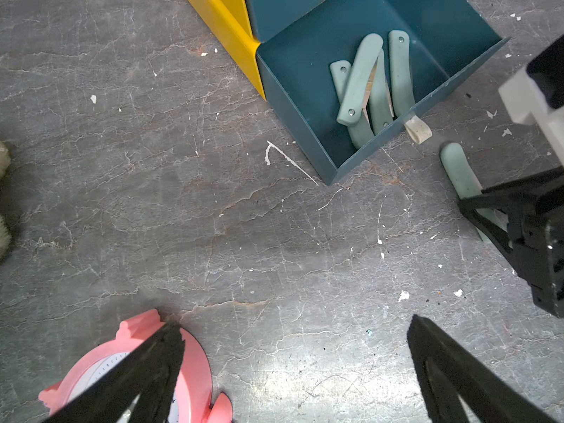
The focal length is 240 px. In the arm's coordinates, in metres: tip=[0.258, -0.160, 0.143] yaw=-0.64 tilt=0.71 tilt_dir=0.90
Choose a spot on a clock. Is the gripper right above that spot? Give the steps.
Clock: at (190, 403)
Going straight down, the gripper lands at: (294, 294)
Error right in the image: about -0.077 m
Error up in the image: about -0.066 m
Image right, in the arm's axes = (cos(yaw), sin(yaw)) = (cos(-0.64), sin(-0.64)) = (0.802, -0.597)
Image up, in the arm's axes = (-sin(yaw), cos(yaw)) = (0.597, 0.802)
Move = error right * image right + error up * image up = -0.077 * (0.802, -0.597) + (-0.066) * (0.597, 0.802) = (-0.101, -0.007) m
New position = tip + move = (0.258, -0.160) + (-0.101, -0.007) = (0.157, -0.167) m
Distance to move = sqrt((-0.101)^2 + (-0.007)^2) = 0.101 m
Lined up (within 0.02 m)? 0.101 >= 0.02, so no
